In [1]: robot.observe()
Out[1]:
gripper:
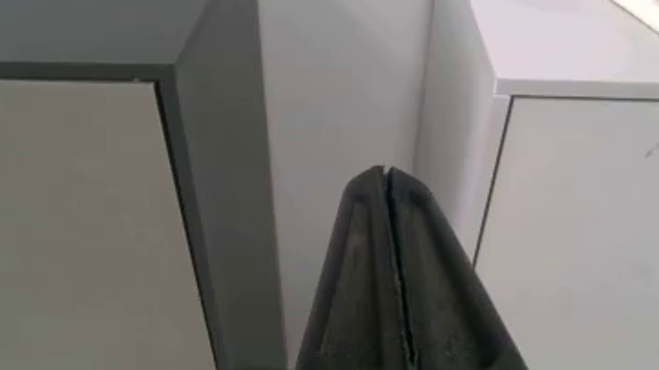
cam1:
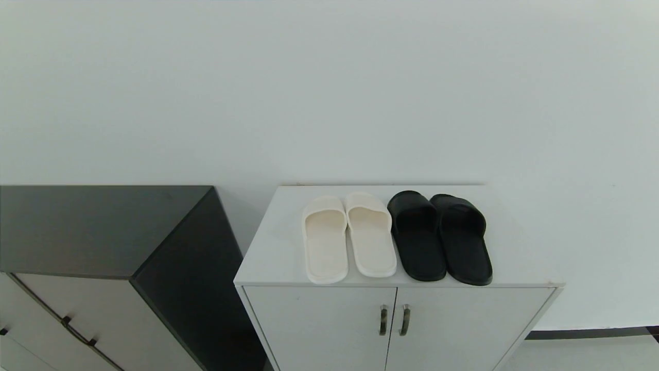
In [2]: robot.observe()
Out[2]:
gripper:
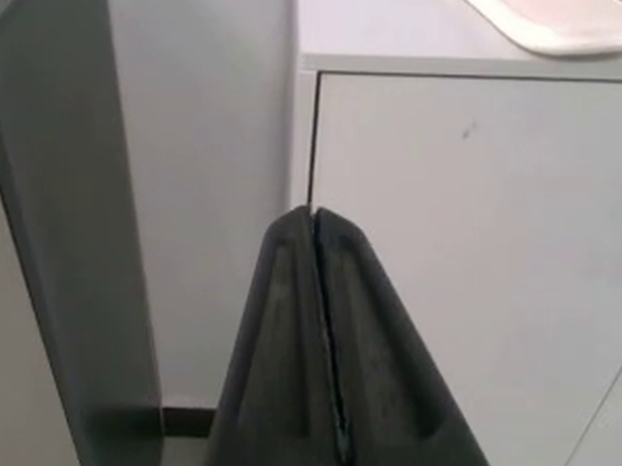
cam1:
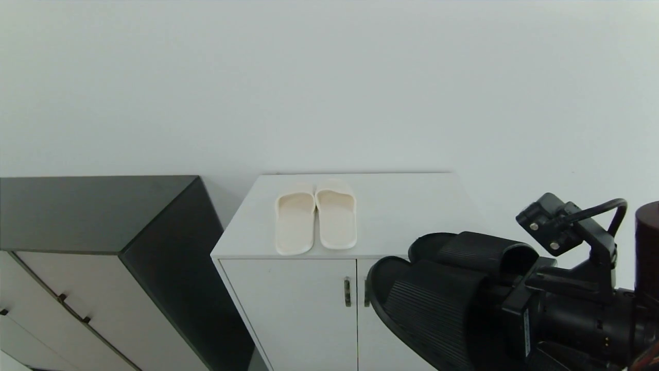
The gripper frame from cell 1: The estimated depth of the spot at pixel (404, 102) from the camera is 61 cm.
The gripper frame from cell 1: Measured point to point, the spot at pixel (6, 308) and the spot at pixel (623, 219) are 44 cm apart.
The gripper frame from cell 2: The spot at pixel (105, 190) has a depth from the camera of 60 cm.
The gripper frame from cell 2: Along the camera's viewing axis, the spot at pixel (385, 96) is 36 cm out.
